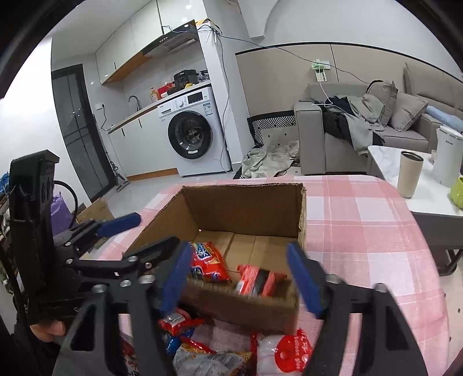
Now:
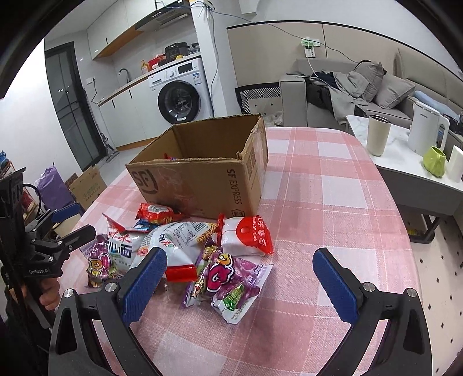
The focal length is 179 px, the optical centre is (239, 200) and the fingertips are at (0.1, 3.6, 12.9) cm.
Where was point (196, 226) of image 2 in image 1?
[227, 363]
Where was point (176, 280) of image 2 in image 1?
out of view
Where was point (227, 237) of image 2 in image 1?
[263, 365]
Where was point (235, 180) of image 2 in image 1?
[281, 316]
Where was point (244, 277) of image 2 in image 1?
out of view
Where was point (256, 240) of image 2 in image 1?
[299, 368]
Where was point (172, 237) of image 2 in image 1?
out of view
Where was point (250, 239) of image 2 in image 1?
[292, 368]
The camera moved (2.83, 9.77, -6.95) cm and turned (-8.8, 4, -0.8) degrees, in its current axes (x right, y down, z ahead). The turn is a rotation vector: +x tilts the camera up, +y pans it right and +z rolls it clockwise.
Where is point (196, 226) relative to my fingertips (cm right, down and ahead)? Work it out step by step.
Same point in image 1: (227, 363)
Lens distortion: too large to triangulate
Depth by eye: about 19.7 cm
Right of the camera: about -4.9 cm
Down from the camera: about 3.0 cm
From the fingertips = (right, down, depth) - fingertips = (-4.9, 3.0, 19.7) - (0.1, 3.6, 12.9) = (-5.0, -0.6, 6.8) cm
If I closed now, would that point be between the fingertips? no
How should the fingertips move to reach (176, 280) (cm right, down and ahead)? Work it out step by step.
Same point in image 1: out of view, so can't triangulate
Depth by eye: about 15.0 cm
Right of the camera: about -6.0 cm
Down from the camera: about 7.6 cm
From the fingertips = (right, down, depth) - fingertips = (-6.0, 7.6, 15.0) - (0.1, 3.6, 12.9) = (-6.1, 4.0, 2.1) cm
If I closed now, would that point be between the fingertips? no
